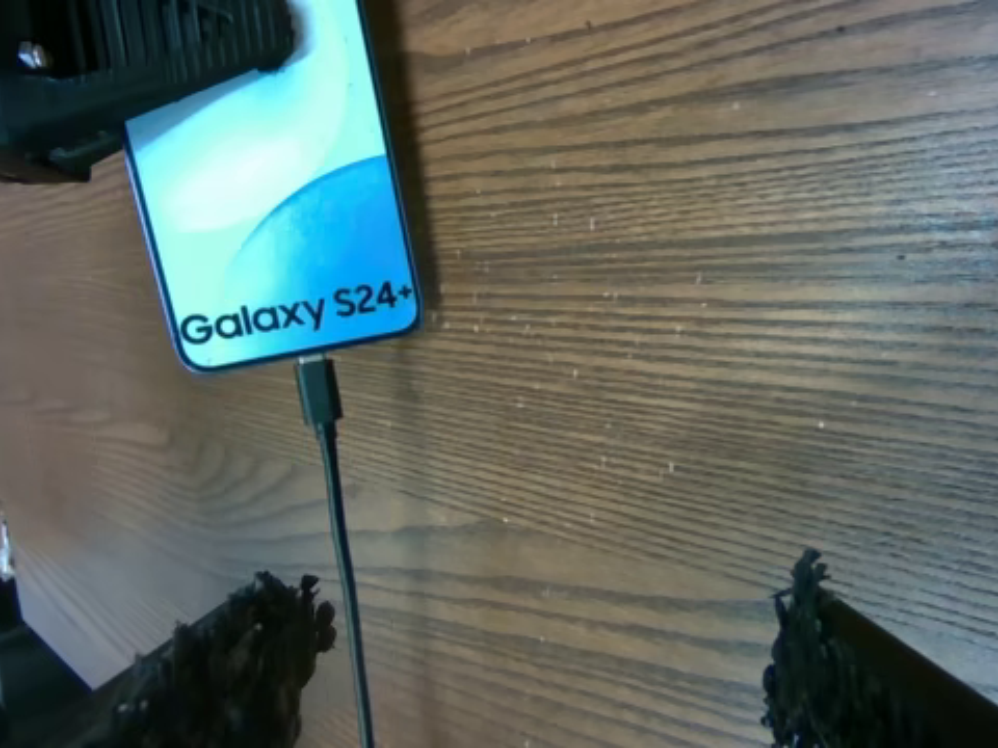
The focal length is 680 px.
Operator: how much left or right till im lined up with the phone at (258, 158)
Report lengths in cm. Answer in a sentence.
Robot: The lateral shift required before the jaws line up with the phone at (258, 158) is 8.9 cm to the left.
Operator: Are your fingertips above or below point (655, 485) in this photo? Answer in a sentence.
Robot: In the photo, the fingertips are below point (655, 485).
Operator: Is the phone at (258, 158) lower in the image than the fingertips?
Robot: No.
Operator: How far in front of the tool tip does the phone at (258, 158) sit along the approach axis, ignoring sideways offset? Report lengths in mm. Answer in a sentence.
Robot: The phone at (258, 158) lies ahead of the gripper tips, along the gripper axis, by 139 mm.
